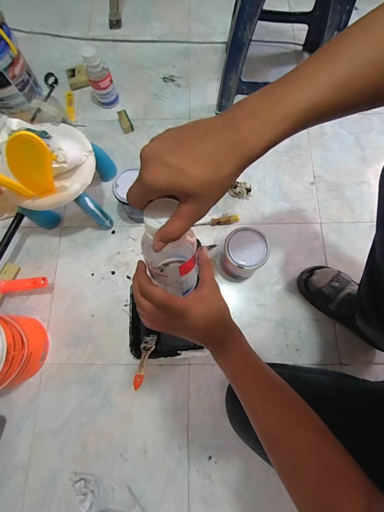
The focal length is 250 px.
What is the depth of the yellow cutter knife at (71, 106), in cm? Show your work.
Edge pixels: (68, 91), (72, 122)
Physical span parallel to the image plane ≈ 11.2 cm
Span in the image = √((72 − 68)² + (122 − 91)²) = 31 px
Distance = focal length × physical span ÷ span in the image = 250 × 11.2 ÷ 31 = 90.3 cm
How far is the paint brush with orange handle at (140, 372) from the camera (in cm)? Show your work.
Edge pixels: (153, 334), (134, 389)
Physical span parallel to the image plane ≈ 13.9 cm
Span in the image = √((153 − 134)² + (389 − 334)²) = 58 px
Distance = focal length × physical span ÷ span in the image = 250 × 13.9 ÷ 58 = 59.9 cm
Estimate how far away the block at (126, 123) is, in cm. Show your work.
Edge pixels: (120, 110), (129, 133)
Physical span parallel to the image plane ≈ 8.4 cm
Span in the image = √((129 − 120)² + (133 − 110)²) = 25 px
Distance = focal length × physical span ÷ span in the image = 250 × 8.4 ÷ 25 = 84.0 cm
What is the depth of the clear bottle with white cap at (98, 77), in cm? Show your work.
Edge pixels: (88, 45), (110, 108)
Physical span parallel to the image plane ≈ 21.5 cm
Span in the image = √((110 − 88)² + (108 − 45)²) = 67 px
Distance = focal length × physical span ÷ span in the image = 250 × 21.5 ÷ 67 = 80.2 cm
